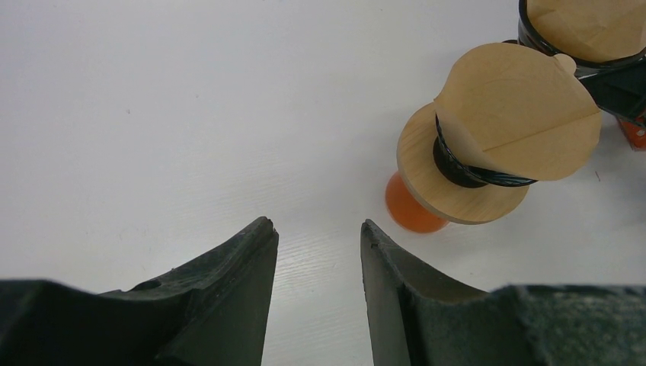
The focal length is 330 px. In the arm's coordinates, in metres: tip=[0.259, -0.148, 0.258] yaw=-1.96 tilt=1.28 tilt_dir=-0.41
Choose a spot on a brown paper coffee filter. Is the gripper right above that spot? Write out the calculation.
Brown paper coffee filter: pixel (519, 113)
Spot straight below the gripper: (309, 283)
Error right in the picture ≈ 0.133 m
Error up in the picture ≈ 0.087 m
Picture right, in the arm's axes = (cos(yaw), sin(yaw)) = (cos(-1.96), sin(-1.96)) = (-0.379, -0.925)
Picture up, in the arm's axes = (-sin(yaw), cos(yaw)) = (0.925, -0.379)
Move = error right · picture right + error up · picture up = 0.133 · (-0.379, -0.925) + 0.087 · (0.925, -0.379) = (0.030, -0.156) m
Target = tip + move = (0.259, -0.148) + (0.030, -0.156) = (0.289, -0.304) m
Distance to move = √(0.030² + (-0.156)²) = 0.159 m
Lined up (within 0.02 m)? 0.159 ≥ 0.02, so no
